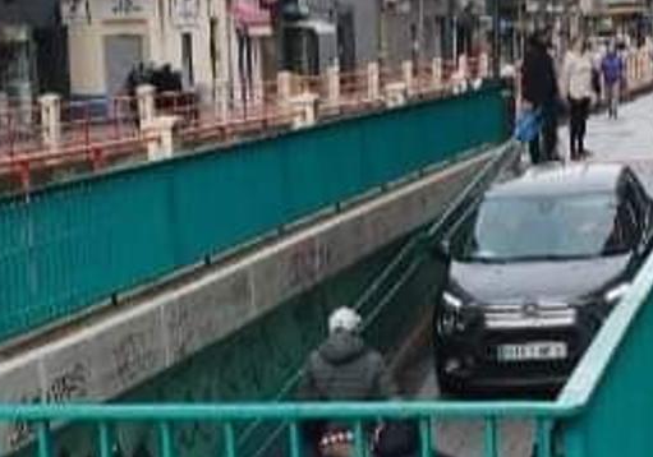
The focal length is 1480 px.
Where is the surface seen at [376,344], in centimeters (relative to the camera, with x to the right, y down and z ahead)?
(56, 129, 1662)

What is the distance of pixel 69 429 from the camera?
4.65m

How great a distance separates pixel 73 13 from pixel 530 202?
29.7m

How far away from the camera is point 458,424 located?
3.48 m

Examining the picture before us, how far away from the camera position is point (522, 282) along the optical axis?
40.5ft

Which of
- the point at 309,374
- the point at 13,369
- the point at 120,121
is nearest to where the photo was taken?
the point at 309,374

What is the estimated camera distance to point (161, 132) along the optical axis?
17212 millimetres

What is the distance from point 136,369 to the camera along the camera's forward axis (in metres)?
10.8

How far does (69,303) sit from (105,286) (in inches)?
20.9

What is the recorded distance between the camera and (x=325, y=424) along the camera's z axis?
414 cm

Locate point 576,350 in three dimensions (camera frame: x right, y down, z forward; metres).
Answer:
(2.02, 0.98, 11.95)

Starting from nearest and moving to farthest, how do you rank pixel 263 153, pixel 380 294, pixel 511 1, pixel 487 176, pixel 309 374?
pixel 309 374
pixel 263 153
pixel 380 294
pixel 487 176
pixel 511 1

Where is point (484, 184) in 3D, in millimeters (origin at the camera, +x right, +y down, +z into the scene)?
(2216, -617, 20580)

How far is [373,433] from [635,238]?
9243 mm

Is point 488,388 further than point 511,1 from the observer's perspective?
No

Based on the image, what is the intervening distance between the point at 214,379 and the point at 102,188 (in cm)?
248

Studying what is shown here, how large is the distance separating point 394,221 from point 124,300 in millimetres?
6973

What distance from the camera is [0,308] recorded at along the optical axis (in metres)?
9.51

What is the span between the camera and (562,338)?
11960mm

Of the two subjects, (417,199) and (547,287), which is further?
(417,199)

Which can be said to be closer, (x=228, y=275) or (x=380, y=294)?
(x=228, y=275)

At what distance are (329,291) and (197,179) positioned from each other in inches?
152

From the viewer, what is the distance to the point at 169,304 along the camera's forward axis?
444 inches
